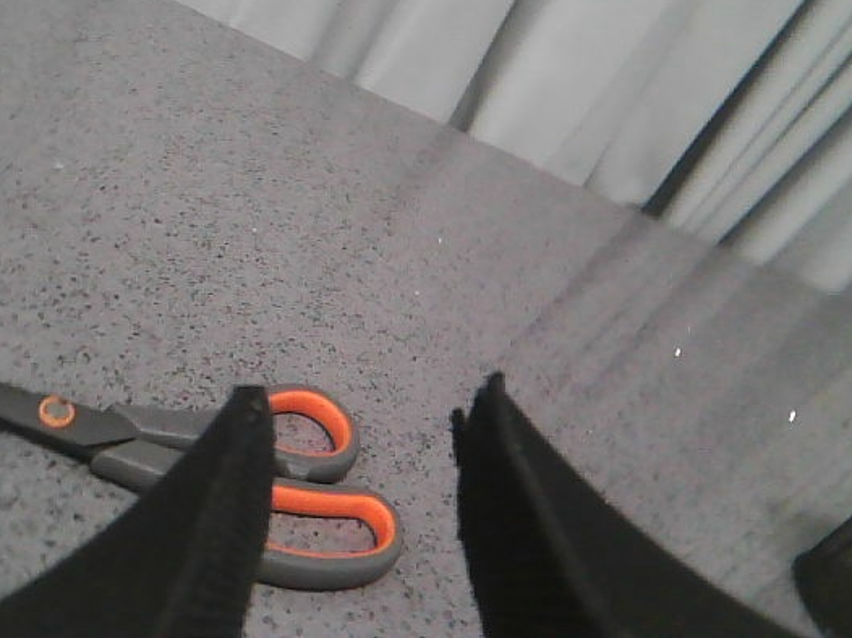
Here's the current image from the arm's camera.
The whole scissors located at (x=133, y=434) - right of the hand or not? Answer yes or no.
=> No
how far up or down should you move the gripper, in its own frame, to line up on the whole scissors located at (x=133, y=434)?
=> 7.9cm down
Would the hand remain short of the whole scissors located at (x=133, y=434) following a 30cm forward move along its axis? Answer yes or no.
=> No
